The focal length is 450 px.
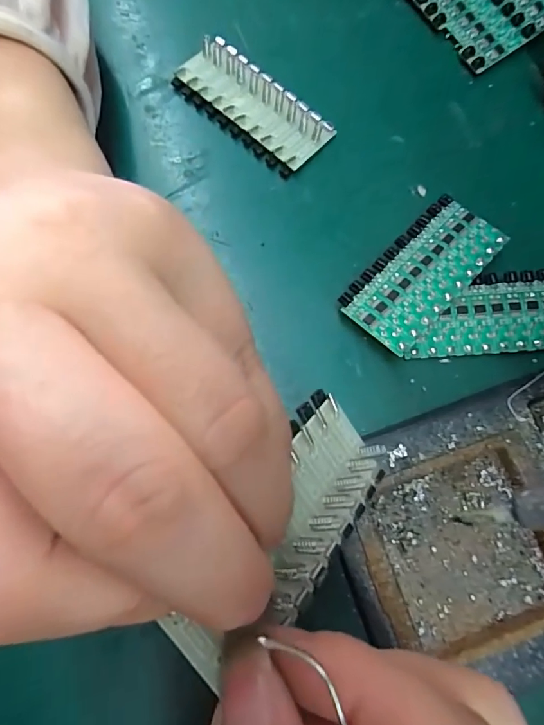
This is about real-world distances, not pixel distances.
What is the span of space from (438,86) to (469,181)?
0.190ft

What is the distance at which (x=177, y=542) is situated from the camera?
62 mm

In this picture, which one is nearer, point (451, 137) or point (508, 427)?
point (508, 427)

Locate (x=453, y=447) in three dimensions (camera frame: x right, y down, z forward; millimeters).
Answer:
(72, 34, 177)

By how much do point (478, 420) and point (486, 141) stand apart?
0.146 m

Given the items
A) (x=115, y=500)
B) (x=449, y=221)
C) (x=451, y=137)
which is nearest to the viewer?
(x=115, y=500)

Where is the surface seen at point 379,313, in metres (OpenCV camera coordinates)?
(0.046, -0.021, 0.189)

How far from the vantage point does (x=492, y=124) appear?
0.229 meters

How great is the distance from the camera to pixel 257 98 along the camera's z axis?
0.723 feet

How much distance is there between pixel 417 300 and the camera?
19.2 centimetres

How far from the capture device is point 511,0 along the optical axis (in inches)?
9.29

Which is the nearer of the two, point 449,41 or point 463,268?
point 463,268

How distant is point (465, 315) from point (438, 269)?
24 millimetres

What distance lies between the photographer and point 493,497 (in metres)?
0.181

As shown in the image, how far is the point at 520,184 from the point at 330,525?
19.8 centimetres

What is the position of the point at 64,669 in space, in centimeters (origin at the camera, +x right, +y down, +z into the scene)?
(-7.8, 11.6, 16.8)

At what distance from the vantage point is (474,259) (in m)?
0.199

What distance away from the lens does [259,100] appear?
0.723 ft

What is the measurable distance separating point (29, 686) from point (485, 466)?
0.637 ft

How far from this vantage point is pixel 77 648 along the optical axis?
171mm

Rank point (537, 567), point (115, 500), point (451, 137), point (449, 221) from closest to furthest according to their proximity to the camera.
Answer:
point (115, 500)
point (537, 567)
point (449, 221)
point (451, 137)

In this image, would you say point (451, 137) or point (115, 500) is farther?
point (451, 137)

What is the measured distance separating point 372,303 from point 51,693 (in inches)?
7.70
